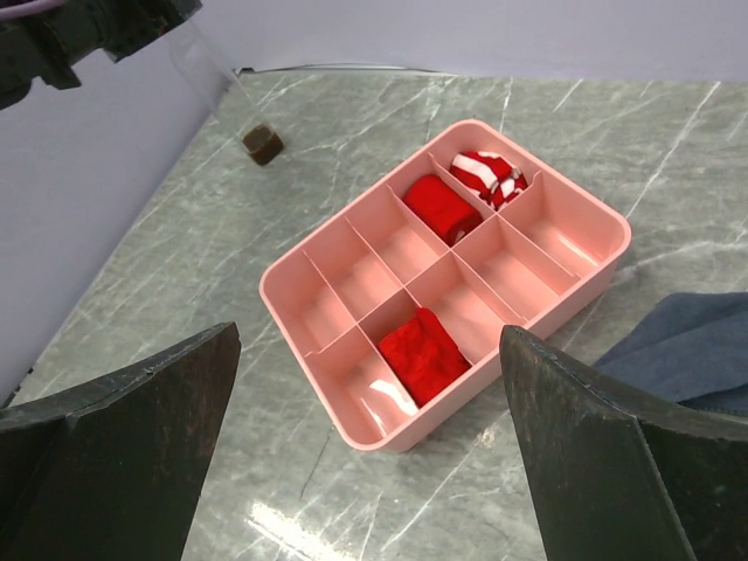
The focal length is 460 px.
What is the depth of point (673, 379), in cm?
37.2
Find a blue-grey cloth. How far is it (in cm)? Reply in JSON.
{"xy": [684, 355], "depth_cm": 38.2}
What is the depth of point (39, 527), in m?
0.068
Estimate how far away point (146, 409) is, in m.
0.095
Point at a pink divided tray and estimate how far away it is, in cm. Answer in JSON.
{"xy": [541, 256], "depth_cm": 43.1}
